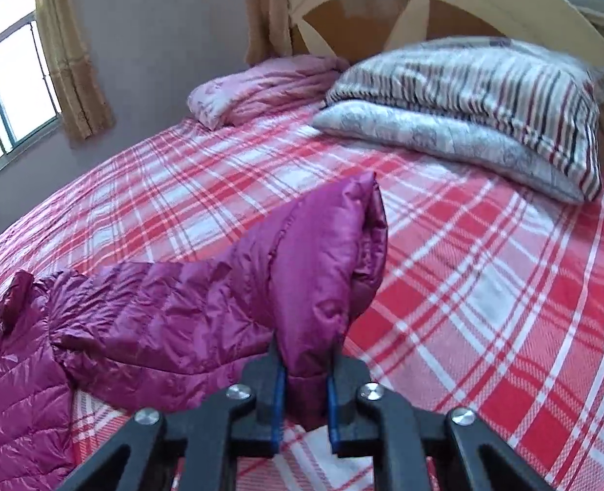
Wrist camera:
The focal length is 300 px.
Q1. Checking: how far is the spot at pixel (211, 236) from my camera right now? In millimetres, please. Roughly is fine.
A1. 386

Q2. What's the distance from my viewpoint to the spot at pixel (510, 194)? In millimetres, please. Roughly is fine.
A2. 315

Q3. I'd like to know which is nearer the camera: the spot at pixel (279, 465) or the spot at pixel (393, 35).
A3. spot at pixel (279, 465)

Q4. How far from the camera would you say the spot at pixel (237, 406) is? In millimetres, please. Roughly is fine.
A4. 69

Q5. I need to know if the spot at pixel (245, 126) is closer than 600 mm to the camera.
A5. no

Q6. How much is the distance from the spot at pixel (93, 125) to the spot at pixel (245, 126)? In millimetres, please. Roughly is fine.
A6. 1510

Q7. What's the range from the camera to the spot at pixel (93, 125)? In millimetres, please. Roughly is fine.
A7. 1531

Q8. Please determine how far apart the spot at pixel (211, 236) and the spot at pixel (279, 465) are. In millimetres, please. Roughly is fine.
A8. 296

